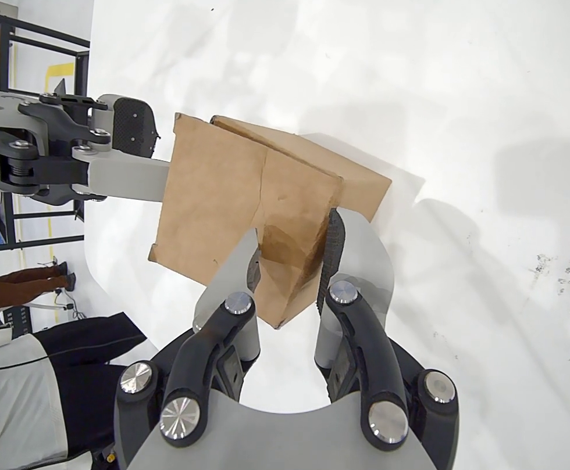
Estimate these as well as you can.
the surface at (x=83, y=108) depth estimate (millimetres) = 179
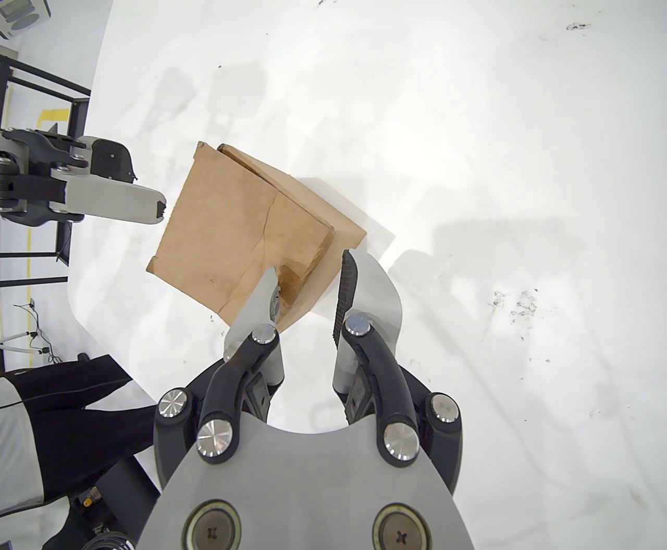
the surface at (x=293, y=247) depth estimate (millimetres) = 121
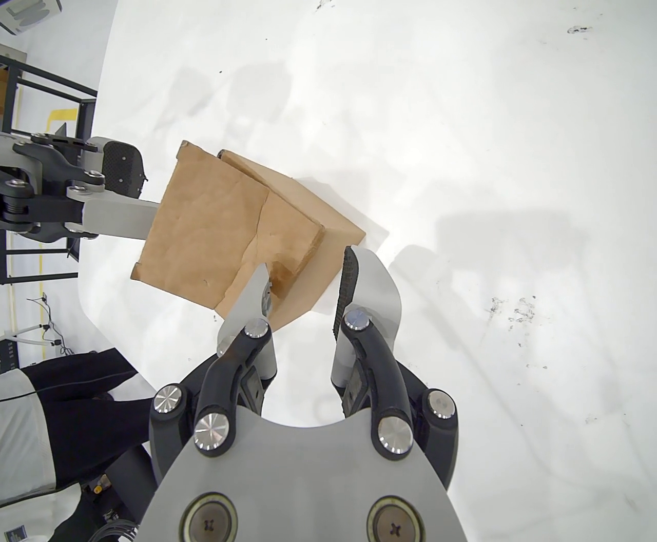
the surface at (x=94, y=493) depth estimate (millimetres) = 1026
